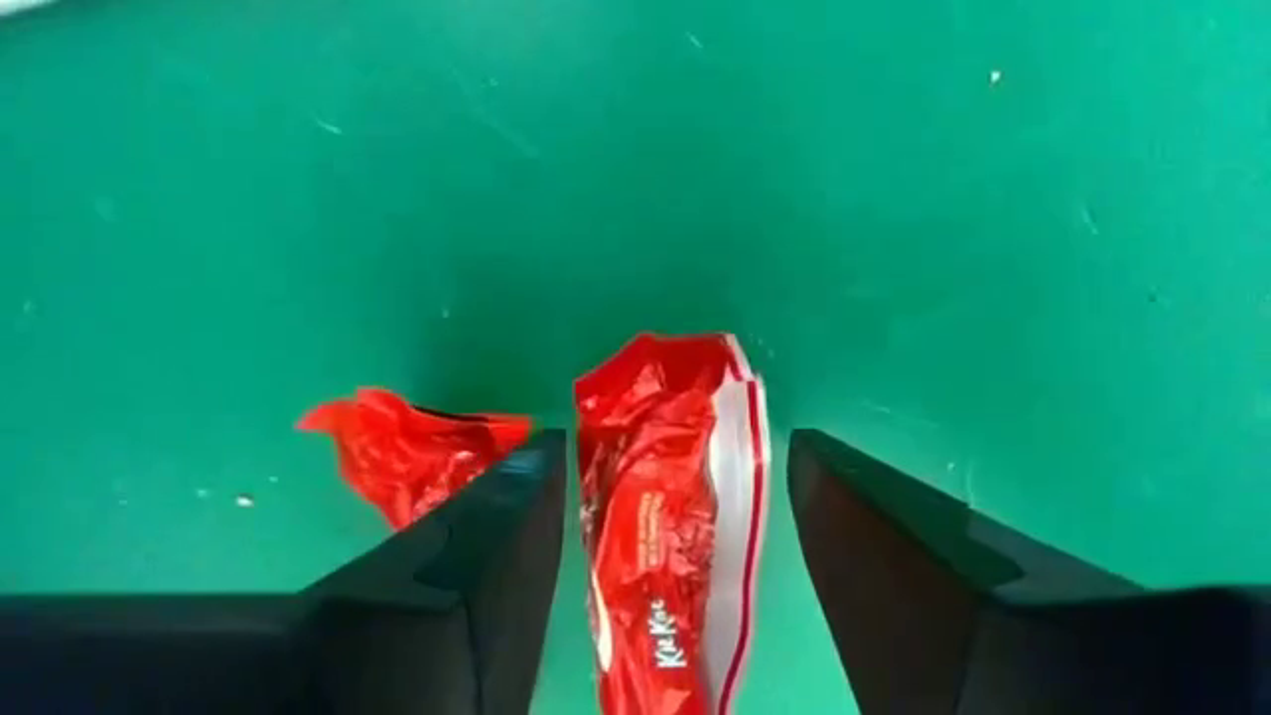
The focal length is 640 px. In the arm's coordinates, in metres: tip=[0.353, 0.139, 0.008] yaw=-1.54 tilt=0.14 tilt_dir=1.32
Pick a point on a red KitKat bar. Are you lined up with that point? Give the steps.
Red KitKat bar: pixel (666, 505)
Spot straight below the gripper: (695, 463)
Error right in the image ≈ -0.004 m
Error up in the image ≈ -0.001 m
Image right, in the arm's axes = (cos(yaw), sin(yaw)) = (cos(-1.54), sin(-1.54)) = (0.031, -1.000)
Image up, in the arm's axes = (-sin(yaw), cos(yaw)) = (1.000, 0.031)
Move = error right * image right + error up * image up = -0.004 * (0.031, -1.000) + (-0.001) * (1.000, 0.031) = (-0.001, 0.004) m
Goal = tip + move = (0.353, 0.139) + (-0.001, 0.004) = (0.352, 0.143) m
Length of the move = sqrt((-0.001)^2 + 0.004^2) = 0.004 m
Lined up (within 0.02 m)? 0.004 < 0.02, so yes
